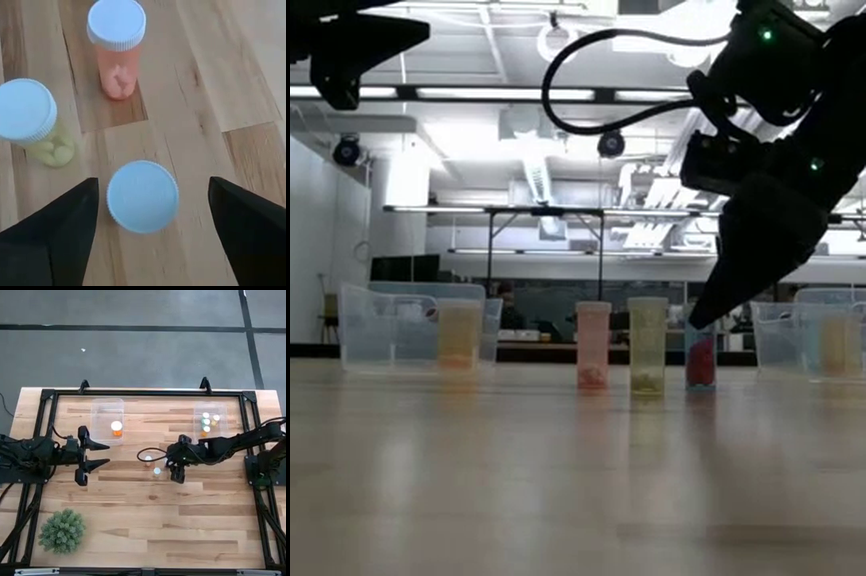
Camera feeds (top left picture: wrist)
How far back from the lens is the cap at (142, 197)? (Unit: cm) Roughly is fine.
9 cm
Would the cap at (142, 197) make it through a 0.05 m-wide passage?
Yes
